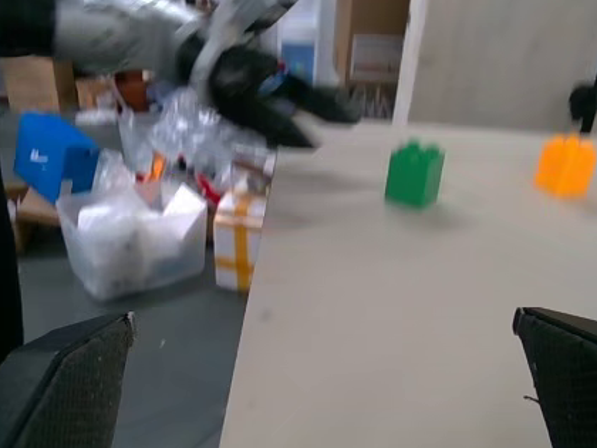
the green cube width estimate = 38 mm
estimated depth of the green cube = 420 mm
